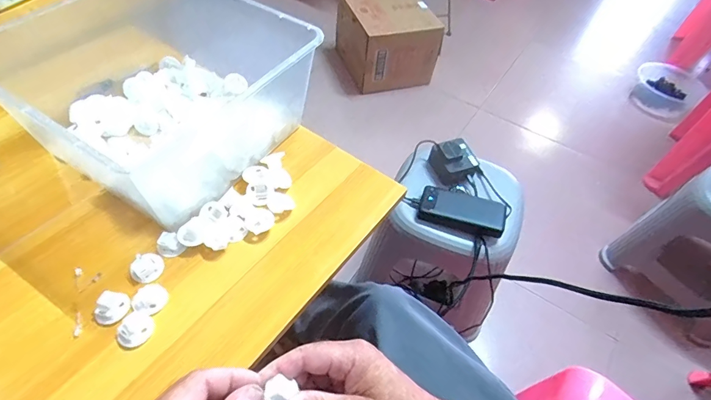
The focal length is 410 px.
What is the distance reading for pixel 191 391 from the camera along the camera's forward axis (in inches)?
10.02

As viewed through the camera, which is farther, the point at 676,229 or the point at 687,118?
the point at 687,118

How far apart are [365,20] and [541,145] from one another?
28.27 inches

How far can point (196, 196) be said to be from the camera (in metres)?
0.48

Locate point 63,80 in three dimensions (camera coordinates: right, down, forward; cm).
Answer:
(-45.0, -18.5, 63.3)

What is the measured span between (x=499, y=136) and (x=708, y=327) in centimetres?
78.7

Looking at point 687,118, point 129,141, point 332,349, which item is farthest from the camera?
point 687,118

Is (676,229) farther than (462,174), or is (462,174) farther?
(676,229)

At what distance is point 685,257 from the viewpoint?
1025mm

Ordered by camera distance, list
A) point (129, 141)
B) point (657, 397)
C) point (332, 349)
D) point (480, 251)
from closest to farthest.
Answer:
point (332, 349) < point (129, 141) < point (480, 251) < point (657, 397)

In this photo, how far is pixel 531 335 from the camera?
3.328ft

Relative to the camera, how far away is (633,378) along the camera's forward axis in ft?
3.12

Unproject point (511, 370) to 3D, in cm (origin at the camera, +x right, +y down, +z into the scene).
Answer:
(38.7, 42.4, 101.6)

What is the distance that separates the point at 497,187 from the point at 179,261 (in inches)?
23.47

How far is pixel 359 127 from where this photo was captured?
1.56m

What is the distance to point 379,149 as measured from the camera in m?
1.62

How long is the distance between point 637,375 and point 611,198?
2.034 ft

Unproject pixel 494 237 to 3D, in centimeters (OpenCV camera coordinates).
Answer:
(25.2, 6.8, 73.9)

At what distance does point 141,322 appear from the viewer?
0.41 metres

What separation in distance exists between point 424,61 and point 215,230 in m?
1.14

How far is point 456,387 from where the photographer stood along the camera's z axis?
0.47 m

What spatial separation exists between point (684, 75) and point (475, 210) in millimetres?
1398

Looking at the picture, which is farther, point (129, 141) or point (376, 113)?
point (376, 113)
